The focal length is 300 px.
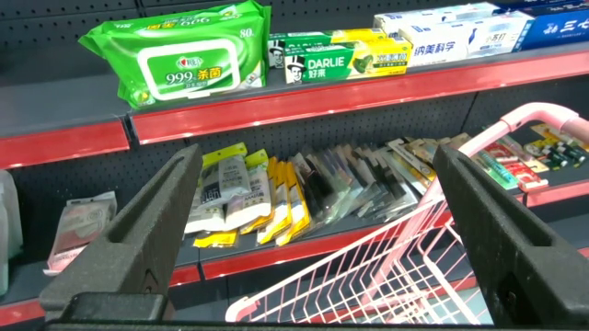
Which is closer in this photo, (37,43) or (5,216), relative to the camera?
(37,43)

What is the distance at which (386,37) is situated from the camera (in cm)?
44.9

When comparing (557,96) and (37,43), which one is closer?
(37,43)

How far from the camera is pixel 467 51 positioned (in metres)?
0.474

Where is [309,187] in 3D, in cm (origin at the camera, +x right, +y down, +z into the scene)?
(3.2, 5.5, 78.2)

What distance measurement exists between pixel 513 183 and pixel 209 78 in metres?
0.874

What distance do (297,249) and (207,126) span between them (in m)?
0.416

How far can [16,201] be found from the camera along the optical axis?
2.358 feet

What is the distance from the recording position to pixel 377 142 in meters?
0.943

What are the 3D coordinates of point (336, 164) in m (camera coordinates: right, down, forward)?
(0.106, -0.005, 0.820)

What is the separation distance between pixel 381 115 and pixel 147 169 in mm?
682

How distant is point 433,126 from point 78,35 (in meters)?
0.947

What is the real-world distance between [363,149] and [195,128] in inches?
22.69

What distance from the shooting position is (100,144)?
0.398m

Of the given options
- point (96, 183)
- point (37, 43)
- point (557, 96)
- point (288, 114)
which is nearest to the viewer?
point (288, 114)

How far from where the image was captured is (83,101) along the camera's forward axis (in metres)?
0.429

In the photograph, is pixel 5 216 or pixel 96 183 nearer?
pixel 5 216

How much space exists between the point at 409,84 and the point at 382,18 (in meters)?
0.118

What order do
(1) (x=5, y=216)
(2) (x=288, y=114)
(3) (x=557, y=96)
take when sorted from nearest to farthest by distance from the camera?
1. (2) (x=288, y=114)
2. (1) (x=5, y=216)
3. (3) (x=557, y=96)

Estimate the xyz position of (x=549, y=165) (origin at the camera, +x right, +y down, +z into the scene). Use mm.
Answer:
(774, -1, 926)

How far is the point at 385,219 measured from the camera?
29.54 inches

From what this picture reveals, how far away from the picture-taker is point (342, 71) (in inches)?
16.87

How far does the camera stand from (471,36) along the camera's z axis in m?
0.458
